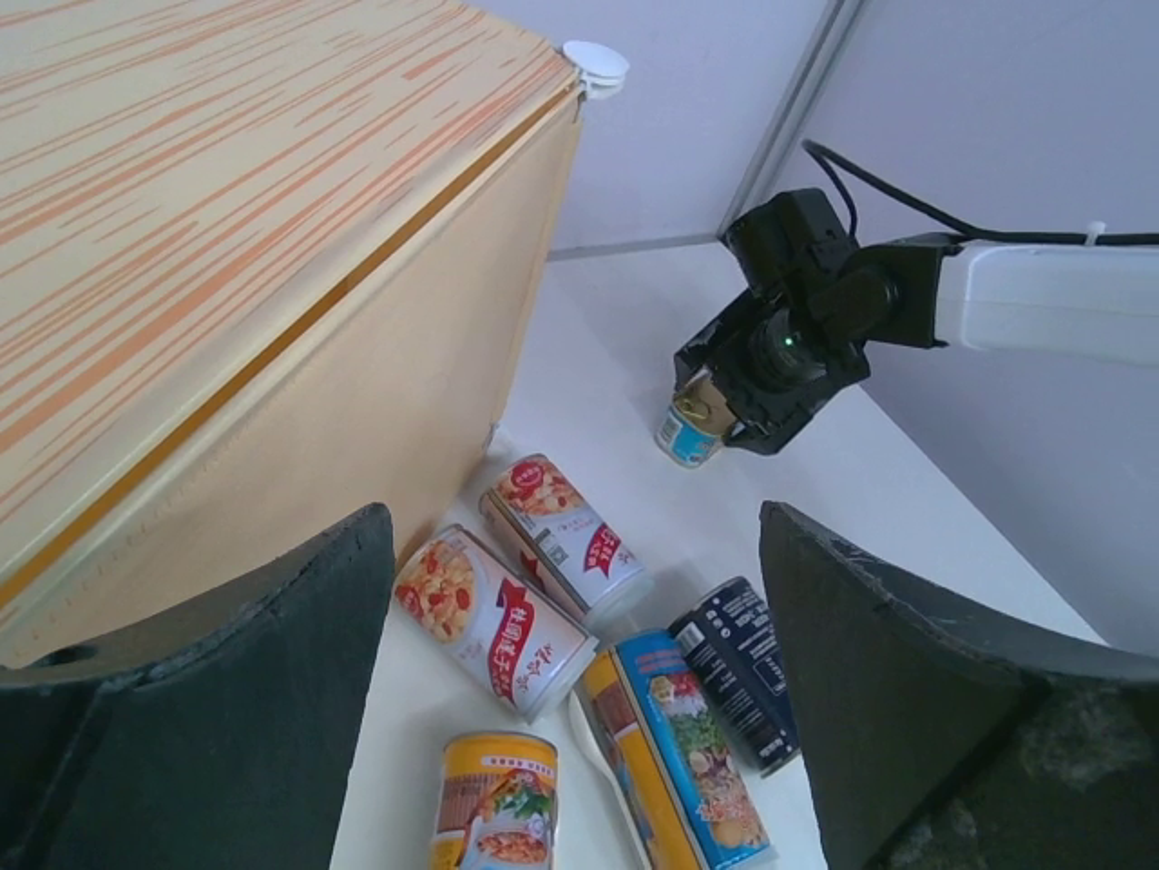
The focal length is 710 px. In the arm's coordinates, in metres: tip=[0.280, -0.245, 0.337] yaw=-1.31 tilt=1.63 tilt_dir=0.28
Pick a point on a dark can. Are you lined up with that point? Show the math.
Dark can: pixel (727, 638)
Where the gripper would land, going straight down: (554, 567)
Error right in the image ≈ 0.172 m
Error up in the image ≈ 0.127 m, after correcting for the viewing angle (in raw pixels, the point is below the landing spot)
Image right, in the arm's axes = (cos(yaw), sin(yaw)) = (cos(-1.31), sin(-1.31)) = (0.258, -0.966)
Image up, in the arm's axes = (-sin(yaw), cos(yaw)) = (0.966, 0.258)
Move = error right · image right + error up · image up = 0.172 · (0.258, -0.966) + 0.127 · (0.966, 0.258) = (0.167, -0.133) m
Target = tip + move = (0.280, -0.245) + (0.167, -0.133) = (0.447, -0.378) m
Length of the move = √(0.167² + (-0.133)²) = 0.213 m
Lined up (within 0.02 m)? 0.213 ≥ 0.02, so no
